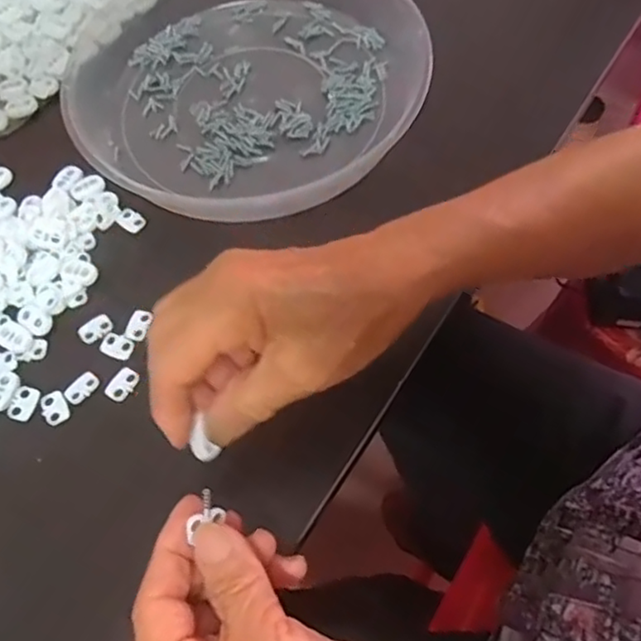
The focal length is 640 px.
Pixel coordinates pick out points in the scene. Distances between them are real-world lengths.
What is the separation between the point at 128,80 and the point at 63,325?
0.665 ft

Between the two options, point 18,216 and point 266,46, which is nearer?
point 18,216

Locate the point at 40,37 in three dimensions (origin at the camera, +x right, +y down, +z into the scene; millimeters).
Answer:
(-211, -213, 481)

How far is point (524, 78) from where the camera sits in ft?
3.32

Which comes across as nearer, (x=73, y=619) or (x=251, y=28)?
(x=73, y=619)

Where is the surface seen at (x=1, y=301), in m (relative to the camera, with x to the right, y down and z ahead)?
(-0.186, -0.011, 0.370)

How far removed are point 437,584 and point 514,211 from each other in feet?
2.12

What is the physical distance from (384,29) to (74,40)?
231mm

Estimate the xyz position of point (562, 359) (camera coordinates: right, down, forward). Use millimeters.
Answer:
(206, 33, 548)

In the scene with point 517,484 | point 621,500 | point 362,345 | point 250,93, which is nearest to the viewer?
point 362,345

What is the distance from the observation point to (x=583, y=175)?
301 millimetres

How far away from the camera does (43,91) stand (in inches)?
18.20

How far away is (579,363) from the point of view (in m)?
0.54

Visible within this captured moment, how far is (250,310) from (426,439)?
388mm

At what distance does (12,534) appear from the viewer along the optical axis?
385 mm

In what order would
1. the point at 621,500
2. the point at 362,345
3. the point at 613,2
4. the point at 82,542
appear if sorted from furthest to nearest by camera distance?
1. the point at 613,2
2. the point at 82,542
3. the point at 621,500
4. the point at 362,345

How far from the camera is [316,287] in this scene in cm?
24.8

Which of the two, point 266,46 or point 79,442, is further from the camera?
point 266,46

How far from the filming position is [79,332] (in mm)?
366

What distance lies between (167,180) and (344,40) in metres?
0.17

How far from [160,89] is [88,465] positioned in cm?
26.9

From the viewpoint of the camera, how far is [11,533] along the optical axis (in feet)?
1.26

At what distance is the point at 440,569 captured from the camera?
0.78m
